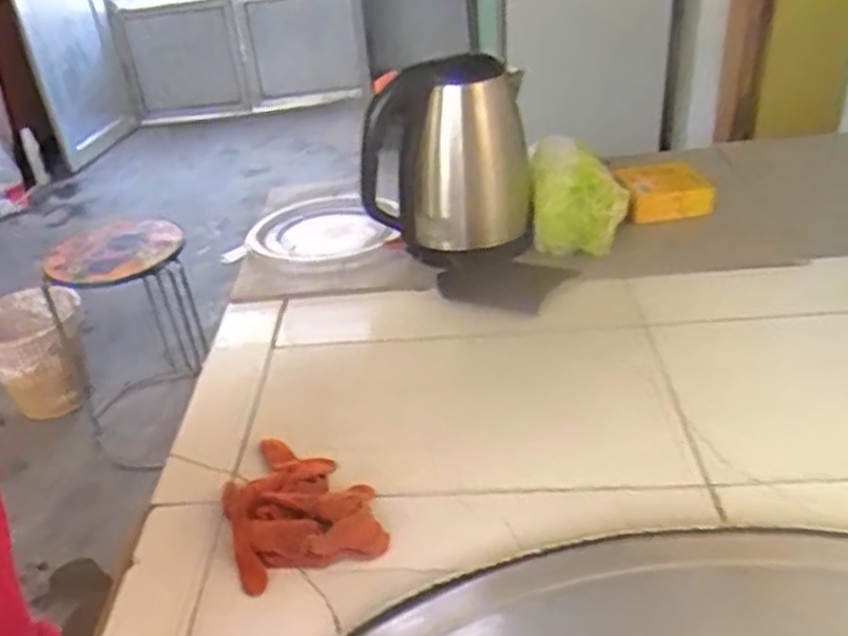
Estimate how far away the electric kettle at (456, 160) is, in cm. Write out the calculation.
Edge pixels: (445, 56), (445, 267)
Physical size ≈ 24.2 cm
Size in the image = 267 − 56 = 211 px
Focal length ≈ 820 px
Distance from the camera = focal length × physical size ÷ size in the image = 820 × 24.2 ÷ 211 = 94.0 cm
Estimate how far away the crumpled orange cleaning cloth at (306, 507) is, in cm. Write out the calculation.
Edge pixels: (231, 537), (374, 492)
Physical size ≈ 12.3 cm
Size in the image = √((374 − 231)² + (537 − 492)²) = 150 px
Distance from the camera = focal length × physical size ÷ size in the image = 820 × 12.3 ÷ 150 = 67.2 cm
